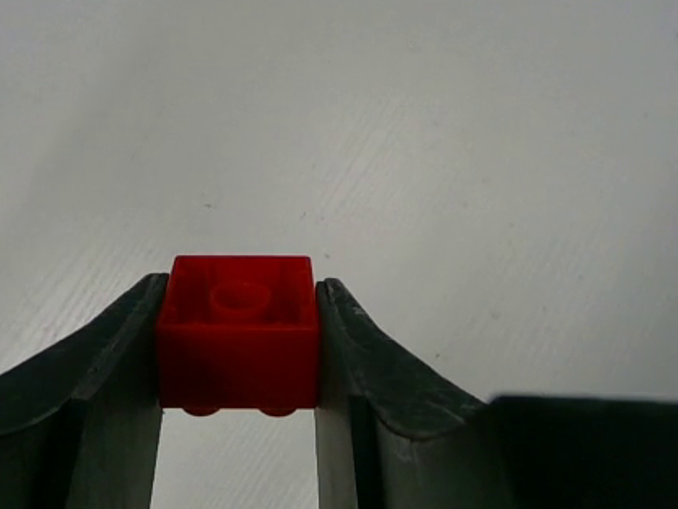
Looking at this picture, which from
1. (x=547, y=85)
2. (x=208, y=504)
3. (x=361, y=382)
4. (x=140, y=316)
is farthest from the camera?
(x=547, y=85)

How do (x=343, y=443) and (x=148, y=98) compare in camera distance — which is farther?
(x=148, y=98)

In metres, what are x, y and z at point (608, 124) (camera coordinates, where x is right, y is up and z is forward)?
(0.144, 0.070, 0.356)

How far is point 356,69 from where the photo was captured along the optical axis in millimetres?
355

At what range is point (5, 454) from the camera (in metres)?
0.054

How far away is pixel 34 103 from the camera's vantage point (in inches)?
13.38

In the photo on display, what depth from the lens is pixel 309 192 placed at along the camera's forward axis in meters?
0.338

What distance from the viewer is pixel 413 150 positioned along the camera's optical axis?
346mm

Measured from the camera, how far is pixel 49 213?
1.074 feet

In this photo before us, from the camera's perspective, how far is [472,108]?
1.159ft

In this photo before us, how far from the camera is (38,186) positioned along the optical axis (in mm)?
330

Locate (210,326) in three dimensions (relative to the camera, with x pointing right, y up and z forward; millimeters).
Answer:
(-24, -13, 119)

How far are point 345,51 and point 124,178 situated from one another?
0.468 feet

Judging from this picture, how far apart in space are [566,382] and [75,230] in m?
0.261

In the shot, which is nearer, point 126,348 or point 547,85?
point 126,348

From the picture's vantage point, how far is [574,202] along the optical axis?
1.133 ft

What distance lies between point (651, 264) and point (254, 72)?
23.1 centimetres

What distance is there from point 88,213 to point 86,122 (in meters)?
0.053

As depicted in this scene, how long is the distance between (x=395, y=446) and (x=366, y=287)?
0.895ft

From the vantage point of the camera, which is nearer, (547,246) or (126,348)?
(126,348)

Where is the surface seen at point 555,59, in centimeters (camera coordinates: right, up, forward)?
(11.9, 10.9, 36.2)

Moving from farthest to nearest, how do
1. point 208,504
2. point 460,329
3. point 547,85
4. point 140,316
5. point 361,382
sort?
point 547,85
point 460,329
point 208,504
point 140,316
point 361,382

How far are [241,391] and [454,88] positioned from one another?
0.272 metres
